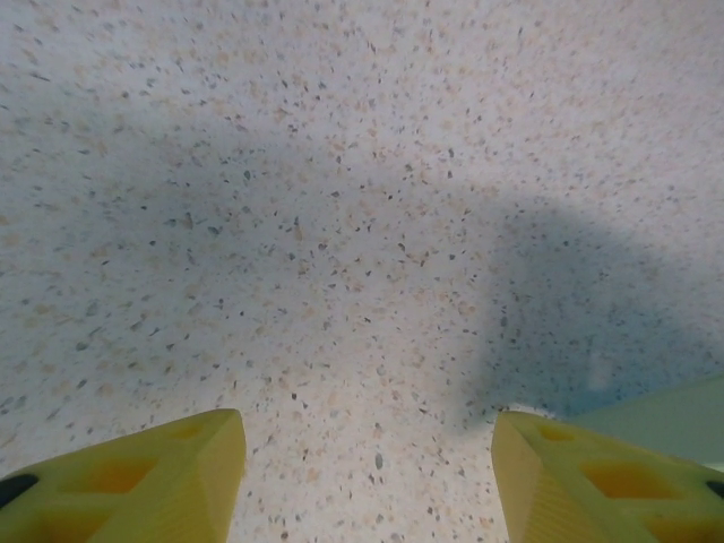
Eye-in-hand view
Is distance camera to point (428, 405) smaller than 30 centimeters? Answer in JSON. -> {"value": true}
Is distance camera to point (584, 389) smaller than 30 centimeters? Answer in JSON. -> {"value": true}
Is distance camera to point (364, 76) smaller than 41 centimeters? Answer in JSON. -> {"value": true}
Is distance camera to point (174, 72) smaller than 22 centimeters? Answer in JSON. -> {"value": true}
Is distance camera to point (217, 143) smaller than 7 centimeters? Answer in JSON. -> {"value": false}
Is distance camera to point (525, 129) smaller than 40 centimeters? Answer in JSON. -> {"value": true}
